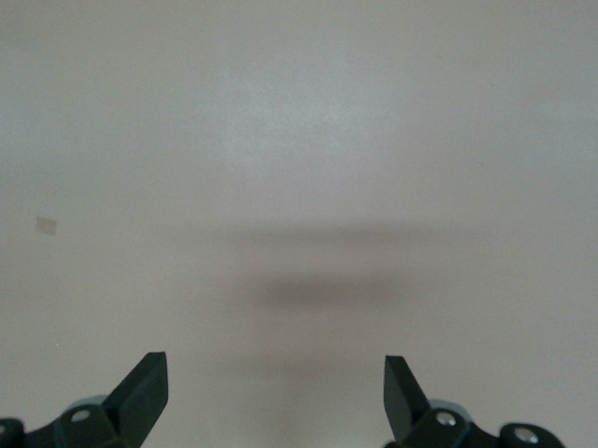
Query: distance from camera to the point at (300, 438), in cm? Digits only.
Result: 60.0
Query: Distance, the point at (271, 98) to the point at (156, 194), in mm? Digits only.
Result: 220
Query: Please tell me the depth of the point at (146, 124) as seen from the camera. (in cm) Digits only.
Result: 53.5
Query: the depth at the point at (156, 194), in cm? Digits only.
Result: 54.9
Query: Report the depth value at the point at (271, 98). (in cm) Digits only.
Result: 52.5
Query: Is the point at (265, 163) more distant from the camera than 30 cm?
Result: yes
